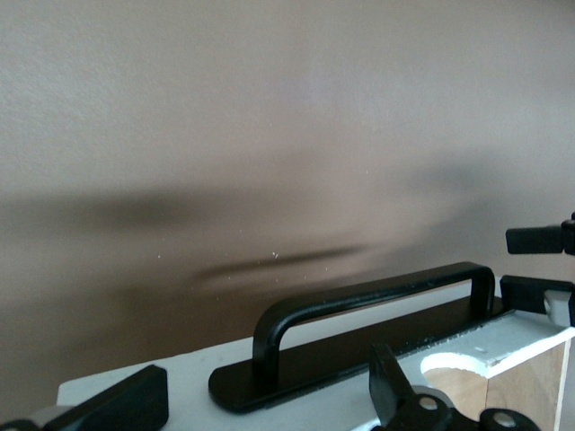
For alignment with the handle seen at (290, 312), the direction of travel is right.
